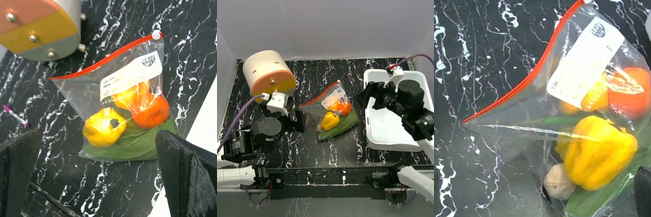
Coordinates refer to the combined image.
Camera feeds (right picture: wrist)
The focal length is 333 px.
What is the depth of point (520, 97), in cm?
41.3
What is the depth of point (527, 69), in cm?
55.7
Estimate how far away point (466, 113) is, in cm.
50.6
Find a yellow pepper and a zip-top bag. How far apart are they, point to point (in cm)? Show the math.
Yellow pepper: pixel (599, 152), depth ≈ 38.2 cm
Zip-top bag: pixel (584, 61), depth ≈ 42.9 cm
Offset in the image plane ≈ 11.4 cm
Depth offset = 42.9 - 38.2 = 4.7 cm
Straight-line distance = sqrt(offset in the image plane^2 + depth offset^2) = sqrt(11.4^2 + 4.7^2) = 12.3 cm
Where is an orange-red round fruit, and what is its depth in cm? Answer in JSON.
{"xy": [629, 92], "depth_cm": 42.8}
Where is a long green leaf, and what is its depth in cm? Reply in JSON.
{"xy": [606, 192], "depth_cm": 41.9}
